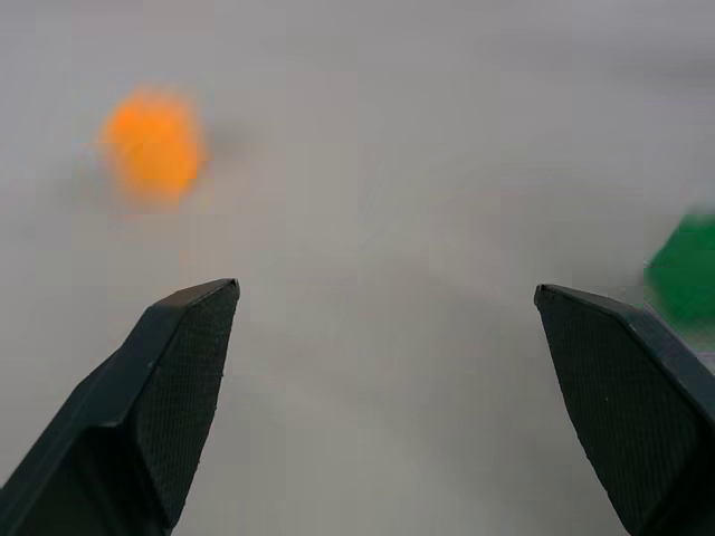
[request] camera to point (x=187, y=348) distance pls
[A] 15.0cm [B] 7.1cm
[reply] B
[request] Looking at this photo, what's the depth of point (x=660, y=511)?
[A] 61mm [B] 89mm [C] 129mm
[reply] A
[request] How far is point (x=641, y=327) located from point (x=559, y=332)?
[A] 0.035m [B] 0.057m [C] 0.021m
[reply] C
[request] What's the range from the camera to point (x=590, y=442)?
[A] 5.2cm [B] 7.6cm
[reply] B
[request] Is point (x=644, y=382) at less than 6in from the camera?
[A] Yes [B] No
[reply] A
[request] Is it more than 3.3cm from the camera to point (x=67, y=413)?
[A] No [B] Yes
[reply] B
